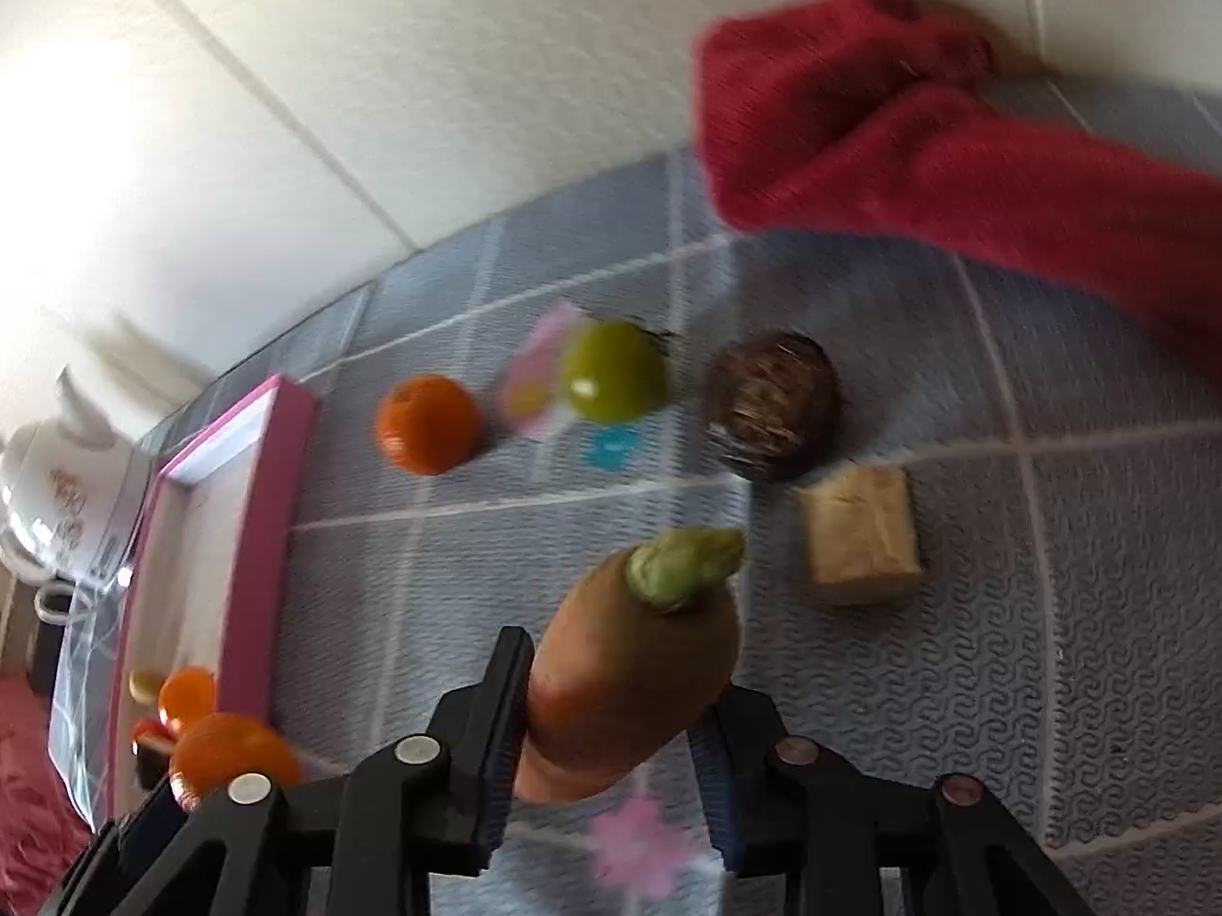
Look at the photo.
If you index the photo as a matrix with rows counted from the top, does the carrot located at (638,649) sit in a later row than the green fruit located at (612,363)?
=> yes
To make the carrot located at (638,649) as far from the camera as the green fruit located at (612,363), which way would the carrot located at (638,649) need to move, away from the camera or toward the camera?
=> away from the camera
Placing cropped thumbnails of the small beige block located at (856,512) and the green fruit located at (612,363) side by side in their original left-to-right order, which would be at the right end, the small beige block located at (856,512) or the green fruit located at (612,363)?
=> the small beige block
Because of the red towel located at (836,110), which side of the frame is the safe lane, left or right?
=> left
